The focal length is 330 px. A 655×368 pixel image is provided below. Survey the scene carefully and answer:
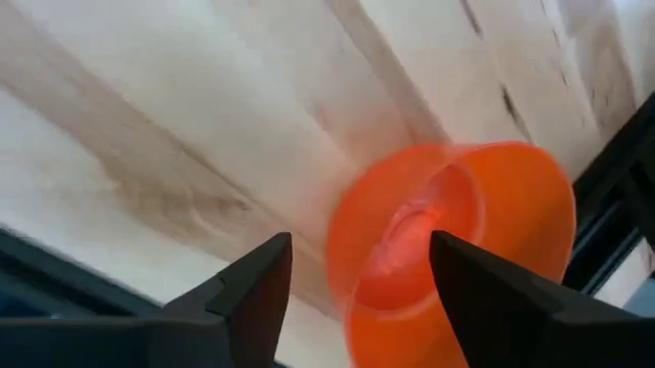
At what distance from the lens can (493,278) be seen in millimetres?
73

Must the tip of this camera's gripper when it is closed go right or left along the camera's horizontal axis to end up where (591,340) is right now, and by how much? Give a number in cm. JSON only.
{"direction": "right", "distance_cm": 2.9}

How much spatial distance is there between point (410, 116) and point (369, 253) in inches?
2.87

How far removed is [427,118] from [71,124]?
139 mm

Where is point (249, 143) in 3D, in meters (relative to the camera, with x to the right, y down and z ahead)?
(-0.031, -0.017, 0.128)

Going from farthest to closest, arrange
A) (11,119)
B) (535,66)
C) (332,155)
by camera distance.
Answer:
(535,66)
(332,155)
(11,119)

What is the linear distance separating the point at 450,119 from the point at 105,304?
6.61 inches

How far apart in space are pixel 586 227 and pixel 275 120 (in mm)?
212

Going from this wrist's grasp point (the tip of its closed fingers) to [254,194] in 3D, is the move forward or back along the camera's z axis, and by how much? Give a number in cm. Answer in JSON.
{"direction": "forward", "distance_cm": 2.6}

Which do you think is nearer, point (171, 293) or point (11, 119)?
point (11, 119)

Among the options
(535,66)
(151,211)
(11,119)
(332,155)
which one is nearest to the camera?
(11,119)

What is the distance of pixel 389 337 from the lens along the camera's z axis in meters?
0.172

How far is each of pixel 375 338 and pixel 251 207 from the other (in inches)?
3.65

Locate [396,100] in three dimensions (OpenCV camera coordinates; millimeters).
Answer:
(30, -38, 147)

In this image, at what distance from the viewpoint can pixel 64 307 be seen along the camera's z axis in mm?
119

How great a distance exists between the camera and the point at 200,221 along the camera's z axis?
0.130m

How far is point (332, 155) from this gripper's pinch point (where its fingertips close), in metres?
0.047

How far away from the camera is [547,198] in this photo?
0.146 metres

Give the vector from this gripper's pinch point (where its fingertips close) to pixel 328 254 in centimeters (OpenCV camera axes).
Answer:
(-1.1, 1.1, 3.8)

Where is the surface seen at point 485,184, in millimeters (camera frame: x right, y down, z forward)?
(80, -1, 168)

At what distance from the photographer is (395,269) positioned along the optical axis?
0.574 ft

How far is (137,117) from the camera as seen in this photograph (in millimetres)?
111

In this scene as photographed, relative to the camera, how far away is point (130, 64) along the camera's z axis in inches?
4.14

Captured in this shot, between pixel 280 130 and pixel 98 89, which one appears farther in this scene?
pixel 280 130

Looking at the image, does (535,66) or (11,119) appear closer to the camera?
(11,119)

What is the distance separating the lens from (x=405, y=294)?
0.594 feet

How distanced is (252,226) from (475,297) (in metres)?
0.090
